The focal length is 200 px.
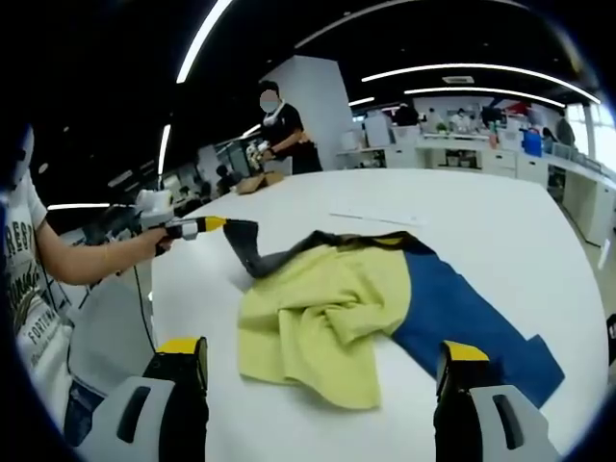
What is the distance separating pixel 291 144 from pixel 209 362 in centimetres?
170.4

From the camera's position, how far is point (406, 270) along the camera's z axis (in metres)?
0.302

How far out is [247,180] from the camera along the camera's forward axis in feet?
4.704

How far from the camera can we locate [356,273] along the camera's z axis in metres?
0.326

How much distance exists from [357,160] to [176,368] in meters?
3.237

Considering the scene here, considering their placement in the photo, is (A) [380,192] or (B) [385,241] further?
(A) [380,192]

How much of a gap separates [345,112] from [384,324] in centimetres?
369.6

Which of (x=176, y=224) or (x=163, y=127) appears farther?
(x=163, y=127)

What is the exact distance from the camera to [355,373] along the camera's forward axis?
18.8 centimetres

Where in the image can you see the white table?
(500, 231)

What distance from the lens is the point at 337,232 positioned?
49.4 centimetres

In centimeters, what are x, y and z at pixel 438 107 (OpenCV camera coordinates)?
(310.0, -361.5, 366.7)

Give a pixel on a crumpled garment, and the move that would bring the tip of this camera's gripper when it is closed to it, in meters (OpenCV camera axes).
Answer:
[318,308], offset (-0.011, 0.029, 0.144)

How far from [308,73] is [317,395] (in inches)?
144.98

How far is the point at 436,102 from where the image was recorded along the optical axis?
363.9cm

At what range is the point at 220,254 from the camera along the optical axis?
1.840 ft

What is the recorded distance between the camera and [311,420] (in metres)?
0.155

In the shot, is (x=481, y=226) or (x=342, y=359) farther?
(x=481, y=226)

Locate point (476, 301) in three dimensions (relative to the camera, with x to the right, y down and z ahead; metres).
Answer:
(0.212, 0.073, 0.206)
